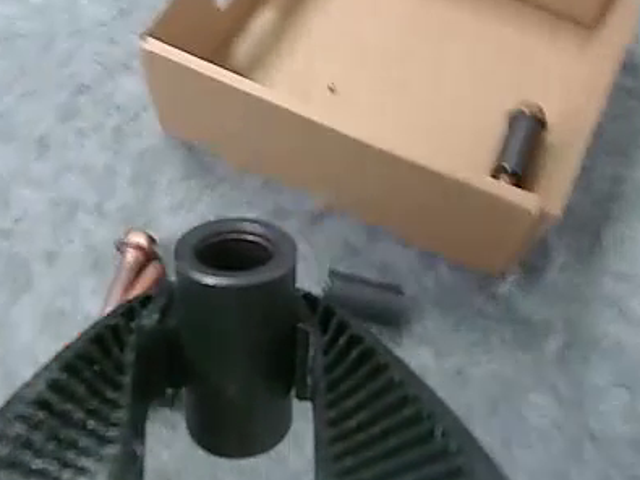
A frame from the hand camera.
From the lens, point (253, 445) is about 5.3 inches away.
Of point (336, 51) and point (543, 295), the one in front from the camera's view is point (543, 295).
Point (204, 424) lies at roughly 5.2 inches from the camera.
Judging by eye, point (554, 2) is 16.1 inches from the camera.
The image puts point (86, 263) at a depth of 13.5 inches.
